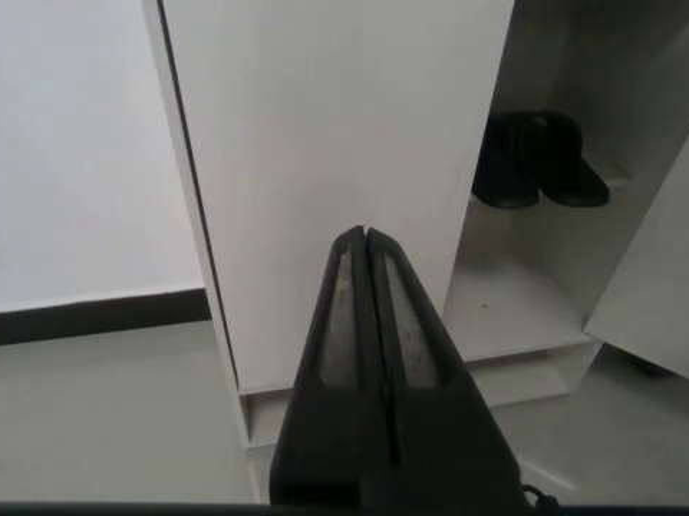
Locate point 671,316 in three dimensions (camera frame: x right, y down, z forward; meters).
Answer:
(0.378, 0.068, 0.555)

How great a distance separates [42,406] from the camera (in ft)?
2.207

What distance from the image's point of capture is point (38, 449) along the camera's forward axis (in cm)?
62.9

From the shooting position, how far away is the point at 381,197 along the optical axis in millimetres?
406

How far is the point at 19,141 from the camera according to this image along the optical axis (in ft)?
1.867

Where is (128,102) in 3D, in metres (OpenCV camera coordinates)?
(-0.266, -0.191, 0.568)

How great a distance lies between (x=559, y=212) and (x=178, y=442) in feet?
2.081

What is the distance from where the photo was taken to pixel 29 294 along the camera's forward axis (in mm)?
704

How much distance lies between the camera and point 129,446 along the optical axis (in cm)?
63.7

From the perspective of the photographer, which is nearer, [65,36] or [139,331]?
[65,36]

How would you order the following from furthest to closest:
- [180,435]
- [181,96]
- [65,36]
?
[180,435] → [65,36] → [181,96]

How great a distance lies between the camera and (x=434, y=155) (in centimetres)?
39.3

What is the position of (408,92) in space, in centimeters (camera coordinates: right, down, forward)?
(4.7, -12.3, 35.2)

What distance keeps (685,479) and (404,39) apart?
694mm

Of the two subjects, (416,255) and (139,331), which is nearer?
(416,255)

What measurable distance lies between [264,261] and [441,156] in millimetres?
176

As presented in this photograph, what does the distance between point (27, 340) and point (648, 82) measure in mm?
930

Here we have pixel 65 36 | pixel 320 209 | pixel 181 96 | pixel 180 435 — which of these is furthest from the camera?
pixel 180 435

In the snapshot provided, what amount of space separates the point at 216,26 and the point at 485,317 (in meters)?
0.515

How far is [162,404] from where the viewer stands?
683 millimetres

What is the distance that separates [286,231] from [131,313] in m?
0.478

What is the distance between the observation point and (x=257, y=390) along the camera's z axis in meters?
0.532
